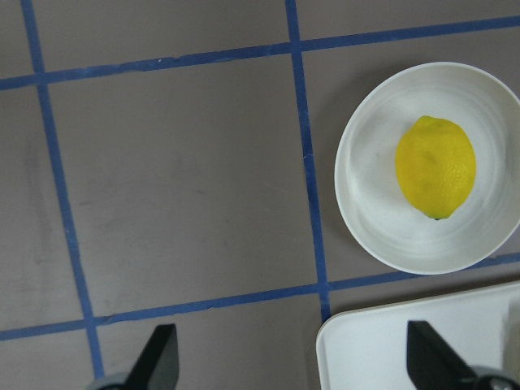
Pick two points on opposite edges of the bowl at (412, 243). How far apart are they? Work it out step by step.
Actual size ≈ 19.9 cm
Edges: (427, 63), (427, 274)
Size in pixels = 274 - 63 = 211 px
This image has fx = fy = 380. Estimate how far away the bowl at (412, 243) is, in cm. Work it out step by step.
Distance = focal length · actual size / size in pixels = 380 · 19.9 / 211 = 35.8 cm
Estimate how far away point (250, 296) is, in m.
0.386
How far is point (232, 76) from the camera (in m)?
0.354
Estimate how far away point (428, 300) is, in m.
0.394
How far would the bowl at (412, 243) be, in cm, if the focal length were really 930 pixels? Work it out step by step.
Distance = focal length · actual size / size in pixels = 930 · 19.9 / 211 = 87.7 cm
